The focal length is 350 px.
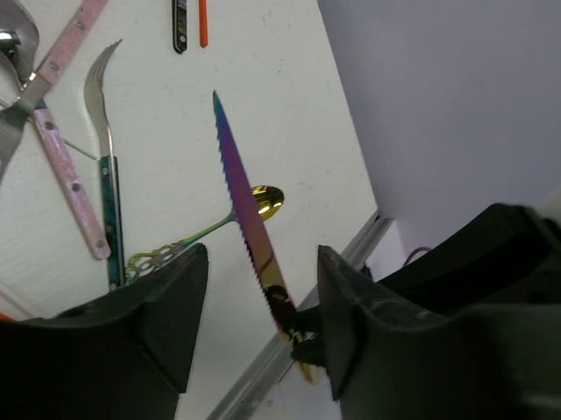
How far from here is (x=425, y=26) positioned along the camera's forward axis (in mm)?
580

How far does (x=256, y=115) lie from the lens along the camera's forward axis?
438 mm

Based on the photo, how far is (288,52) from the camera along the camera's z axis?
1.676ft

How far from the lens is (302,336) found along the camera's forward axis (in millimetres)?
183

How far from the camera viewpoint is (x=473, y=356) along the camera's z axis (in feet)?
0.126

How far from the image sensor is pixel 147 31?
0.323 metres

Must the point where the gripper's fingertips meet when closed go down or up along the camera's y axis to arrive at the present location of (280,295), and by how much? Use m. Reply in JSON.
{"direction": "down", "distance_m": 0.021}

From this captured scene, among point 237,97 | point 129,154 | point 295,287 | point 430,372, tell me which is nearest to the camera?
point 430,372

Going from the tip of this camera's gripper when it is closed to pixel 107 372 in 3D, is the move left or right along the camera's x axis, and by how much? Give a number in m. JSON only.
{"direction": "left", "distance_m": 0.026}

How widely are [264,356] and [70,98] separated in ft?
1.077

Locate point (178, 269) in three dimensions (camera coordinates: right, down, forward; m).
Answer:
(-0.031, 0.018, 0.112)

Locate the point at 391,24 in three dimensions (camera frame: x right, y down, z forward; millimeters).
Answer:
(209, -335, 606)

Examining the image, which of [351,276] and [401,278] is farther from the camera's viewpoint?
[401,278]

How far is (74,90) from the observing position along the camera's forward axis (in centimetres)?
26.6

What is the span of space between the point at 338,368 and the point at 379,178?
68.0 centimetres

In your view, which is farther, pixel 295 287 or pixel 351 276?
pixel 295 287

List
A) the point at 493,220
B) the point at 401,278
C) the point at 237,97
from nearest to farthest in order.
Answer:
1. the point at 493,220
2. the point at 401,278
3. the point at 237,97

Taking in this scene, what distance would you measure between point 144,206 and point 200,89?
5.76 inches

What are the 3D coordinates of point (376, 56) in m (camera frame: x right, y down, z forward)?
(0.192, -0.294, 0.640)

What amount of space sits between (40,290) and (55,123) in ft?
0.400

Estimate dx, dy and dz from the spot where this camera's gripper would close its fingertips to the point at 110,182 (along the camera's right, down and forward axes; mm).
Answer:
(-125, -41, 123)

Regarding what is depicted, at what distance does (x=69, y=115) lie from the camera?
0.859 ft

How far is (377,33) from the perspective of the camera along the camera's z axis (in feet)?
2.044

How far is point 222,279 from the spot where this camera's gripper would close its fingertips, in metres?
0.229

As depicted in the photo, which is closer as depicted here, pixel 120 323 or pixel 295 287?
pixel 120 323

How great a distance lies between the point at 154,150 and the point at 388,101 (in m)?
0.504

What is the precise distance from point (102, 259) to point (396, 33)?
0.605m
